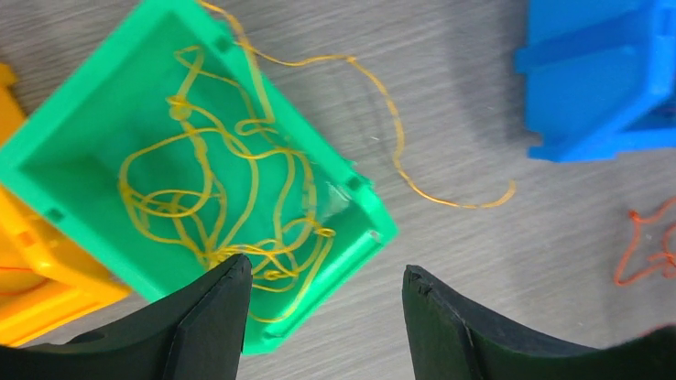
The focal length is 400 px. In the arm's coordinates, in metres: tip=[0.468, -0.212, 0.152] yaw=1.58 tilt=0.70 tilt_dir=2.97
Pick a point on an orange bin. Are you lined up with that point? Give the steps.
Orange bin: pixel (27, 281)
Spot straight below the gripper: (301, 212)
Error right in the picture ≈ -0.180 m
Error up in the picture ≈ -0.040 m
Picture right, in the arm's axes = (cos(yaw), sin(yaw)) = (cos(1.58), sin(1.58)) = (-0.009, 1.000)
Picture up, in the arm's axes = (-sin(yaw), cos(yaw)) = (-1.000, -0.009)
Move = error right * picture right + error up * picture up = -0.180 * (-0.009, 1.000) + (-0.040) * (-1.000, -0.009) = (0.042, -0.180) m
Goal = tip + move = (0.468, -0.212) + (0.042, -0.180) = (0.510, -0.392) m
Distance to move = sqrt(0.042^2 + (-0.180)^2) = 0.185 m
Lined up (within 0.02 m)? 0.185 >= 0.02, so no
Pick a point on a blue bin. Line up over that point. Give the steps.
Blue bin: pixel (620, 57)
Spot straight below the gripper: (301, 212)
Error right in the picture ≈ 0.152 m
Error up in the picture ≈ 0.089 m
Picture right, in the arm's axes = (cos(yaw), sin(yaw)) = (cos(1.58), sin(1.58)) = (-0.009, 1.000)
Picture up, in the arm's axes = (-sin(yaw), cos(yaw)) = (-1.000, -0.009)
Move = error right * picture right + error up * picture up = 0.152 * (-0.009, 1.000) + 0.089 * (-1.000, -0.009) = (-0.090, 0.151) m
Goal = tip + move = (0.468, -0.212) + (-0.090, 0.151) = (0.378, -0.061) m
Distance to move = sqrt((-0.090)^2 + 0.151^2) = 0.176 m
Lined up before the move (within 0.02 m)? 0.176 >= 0.02, so no
